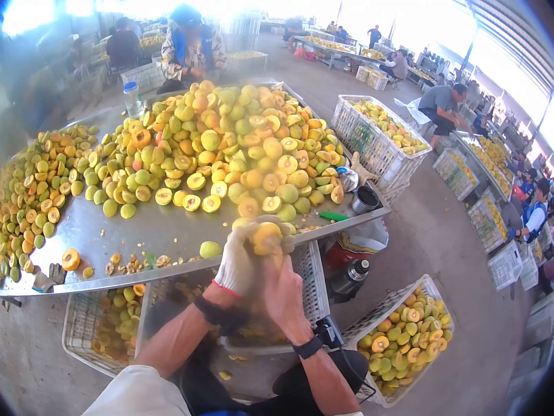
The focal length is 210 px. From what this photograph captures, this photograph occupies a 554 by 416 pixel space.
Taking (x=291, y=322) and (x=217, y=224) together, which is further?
(x=217, y=224)

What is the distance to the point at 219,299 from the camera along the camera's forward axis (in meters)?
0.321

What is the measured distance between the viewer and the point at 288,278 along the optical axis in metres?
0.352

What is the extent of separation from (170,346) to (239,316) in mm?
138

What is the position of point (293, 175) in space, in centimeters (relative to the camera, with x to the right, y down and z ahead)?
(5.9, -11.5, 74.2)

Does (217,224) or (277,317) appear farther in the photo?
(217,224)

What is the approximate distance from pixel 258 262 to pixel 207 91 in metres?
0.689

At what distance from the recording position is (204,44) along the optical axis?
1105 millimetres

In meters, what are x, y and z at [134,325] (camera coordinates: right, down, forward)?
(-0.556, 0.467, 0.601)

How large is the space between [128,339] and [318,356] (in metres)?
0.748

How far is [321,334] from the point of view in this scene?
336 mm

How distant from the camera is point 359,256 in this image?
0.952m

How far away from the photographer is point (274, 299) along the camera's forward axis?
0.331 meters

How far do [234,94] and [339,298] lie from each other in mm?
999

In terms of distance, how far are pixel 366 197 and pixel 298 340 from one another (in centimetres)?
66.1

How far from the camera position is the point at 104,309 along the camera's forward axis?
0.629m

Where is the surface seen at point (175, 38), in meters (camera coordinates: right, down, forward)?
(-0.670, -1.165, 0.985)

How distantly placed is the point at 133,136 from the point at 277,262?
72.5 centimetres

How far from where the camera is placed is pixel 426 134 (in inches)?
99.71

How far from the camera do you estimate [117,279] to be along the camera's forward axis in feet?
1.351
